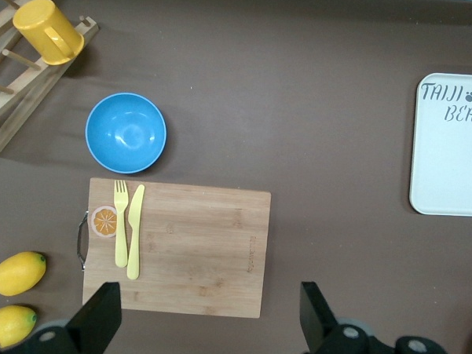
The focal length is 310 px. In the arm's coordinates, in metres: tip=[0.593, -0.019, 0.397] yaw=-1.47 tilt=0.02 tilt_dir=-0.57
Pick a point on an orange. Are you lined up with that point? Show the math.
Orange: pixel (104, 215)
Spot straight below the gripper: (221, 192)
Offset right in the image ≈ -0.214 m
Offset up in the image ≈ -0.036 m
Image right, in the arm's axes = (cos(yaw), sin(yaw)) = (cos(-1.47), sin(-1.47)) = (0.101, -0.995)
Image up, in the arm's axes = (-sin(yaw), cos(yaw)) = (0.995, 0.101)
Move = offset right × image right + offset up × image up = -0.214 × (0.101, -0.995) + (-0.036) × (0.995, 0.101) = (-0.057, 0.209) m
Goal = tip + move = (0.593, -0.019) + (-0.057, 0.209) = (0.536, 0.190) m
Distance to move = √((-0.057)² + 0.209²) = 0.217 m
Lined up (within 0.02 m)? 0.217 ≥ 0.02, so no
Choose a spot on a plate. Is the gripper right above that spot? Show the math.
Plate: pixel (126, 130)
Spot straight below the gripper: (221, 192)
Offset right in the image ≈ -0.172 m
Offset up in the image ≈ 0.117 m
Image right, in the arm's axes = (cos(yaw), sin(yaw)) = (cos(-1.47), sin(-1.47)) = (0.101, -0.995)
Image up, in the arm's axes = (-sin(yaw), cos(yaw)) = (0.995, 0.101)
Move = offset right × image right + offset up × image up = -0.172 × (0.101, -0.995) + 0.117 × (0.995, 0.101) = (0.099, 0.183) m
Goal = tip + move = (0.593, -0.019) + (0.099, 0.183) = (0.692, 0.164) m
Distance to move = √(0.099² + 0.183²) = 0.208 m
Lined up (within 0.02 m)? 0.208 ≥ 0.02, so no
